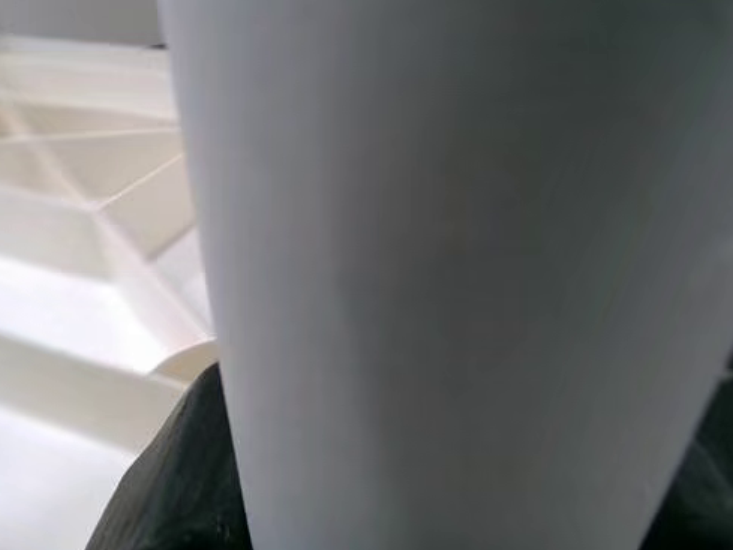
Straight-line distance, the surface at (x=444, y=158) to the surface at (x=215, y=507): 39 mm.
Straight-line distance, the surface at (x=511, y=194) to the surface at (x=111, y=510): 50 mm.
Straight-line distance, the surface at (x=630, y=283) to the surface at (x=454, y=249): 15 mm.
The z-distance from the camera to the surface at (x=444, y=158) is 43 mm.
